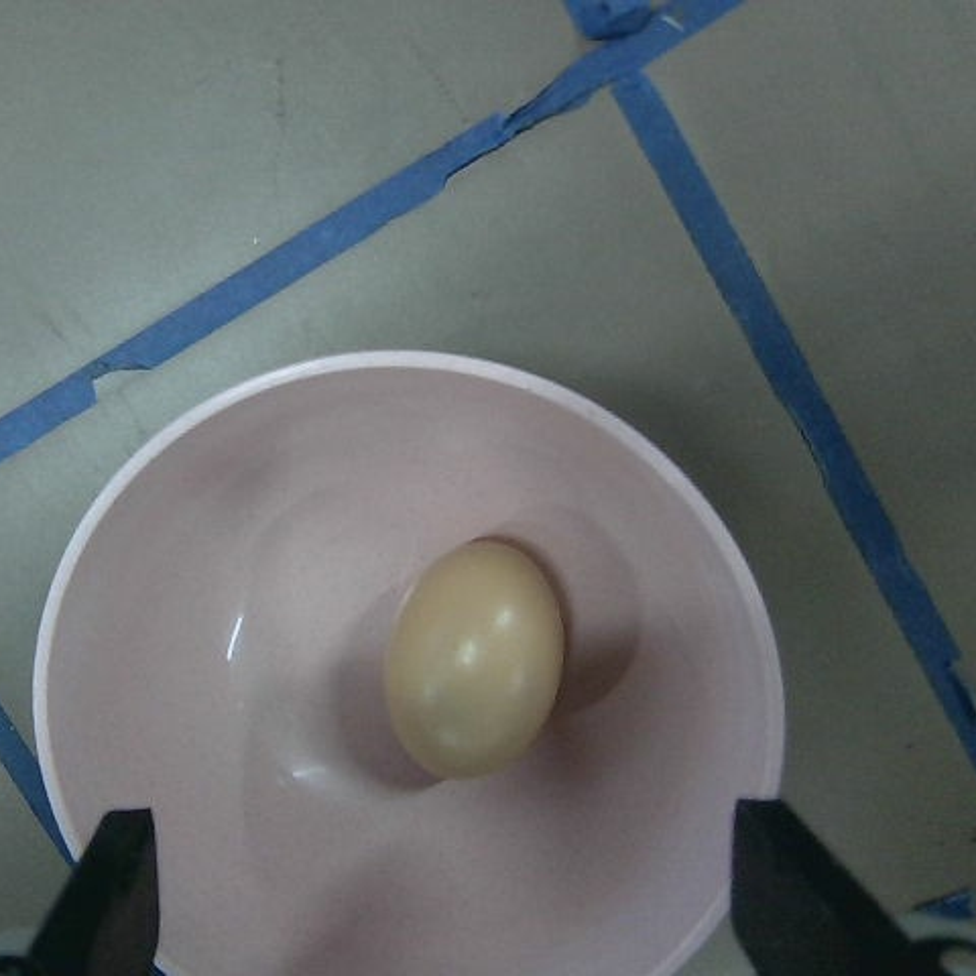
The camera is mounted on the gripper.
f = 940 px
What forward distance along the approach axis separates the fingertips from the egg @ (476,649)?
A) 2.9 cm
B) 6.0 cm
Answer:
B
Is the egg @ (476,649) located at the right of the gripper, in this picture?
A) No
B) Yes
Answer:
B
